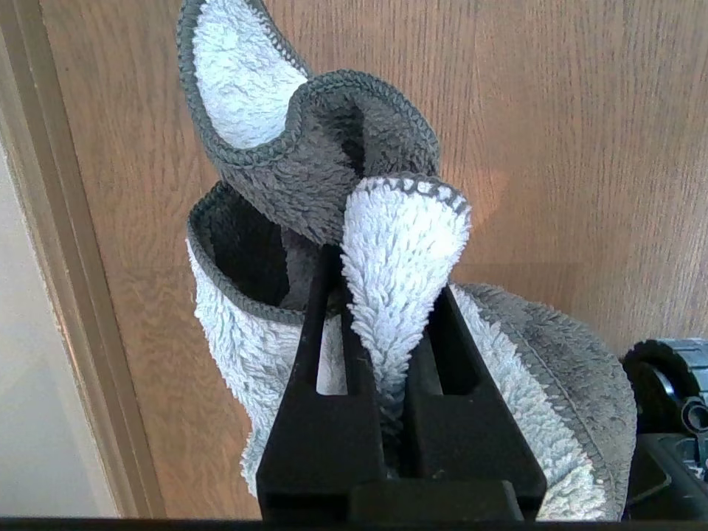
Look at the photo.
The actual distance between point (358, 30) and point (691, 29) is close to 28.2 cm.
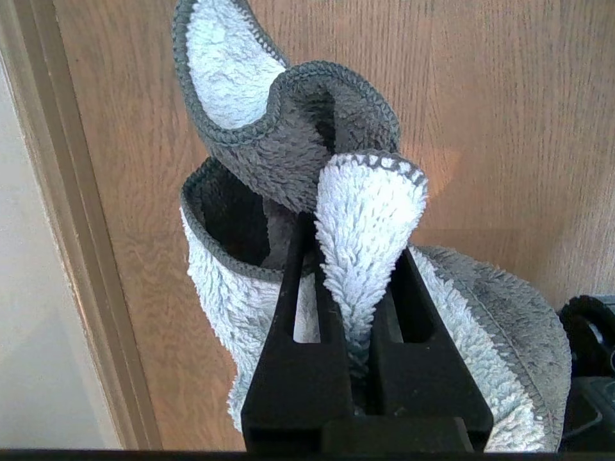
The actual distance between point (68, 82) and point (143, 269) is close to 22.3 cm.
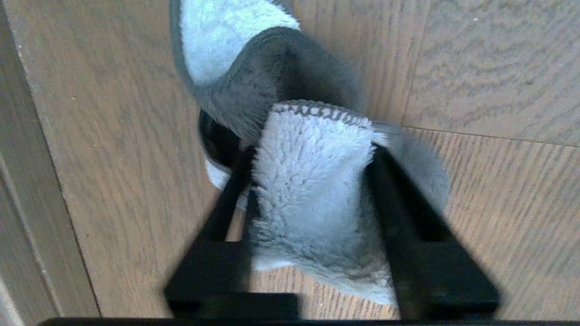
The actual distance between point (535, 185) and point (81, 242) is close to 31.7 cm.
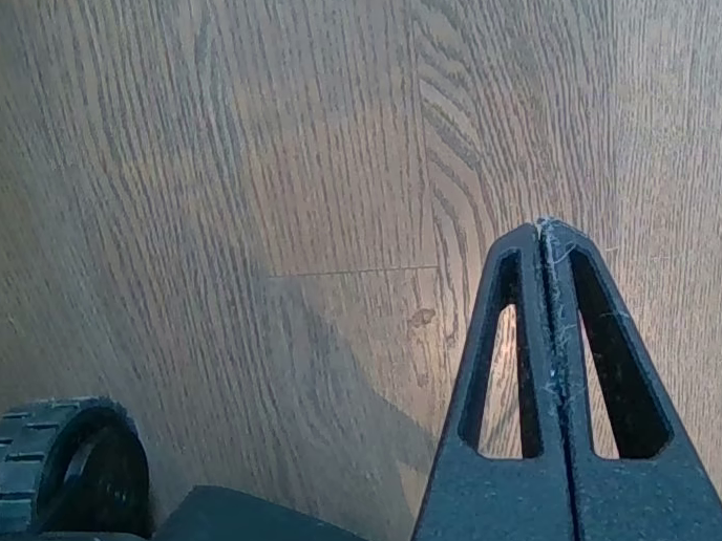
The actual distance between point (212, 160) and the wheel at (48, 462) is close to 22.2 cm.
